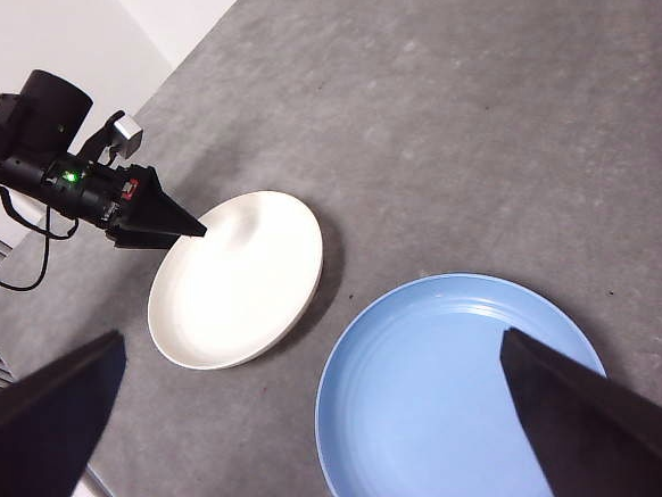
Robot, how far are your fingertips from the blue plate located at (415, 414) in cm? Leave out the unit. 28.5
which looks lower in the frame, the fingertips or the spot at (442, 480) the spot at (442, 480)
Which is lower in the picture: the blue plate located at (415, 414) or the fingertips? the blue plate located at (415, 414)
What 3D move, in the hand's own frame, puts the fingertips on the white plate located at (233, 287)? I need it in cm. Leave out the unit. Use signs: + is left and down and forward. 8.1, 18.0, 36.2
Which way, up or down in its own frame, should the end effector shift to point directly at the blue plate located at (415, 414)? down
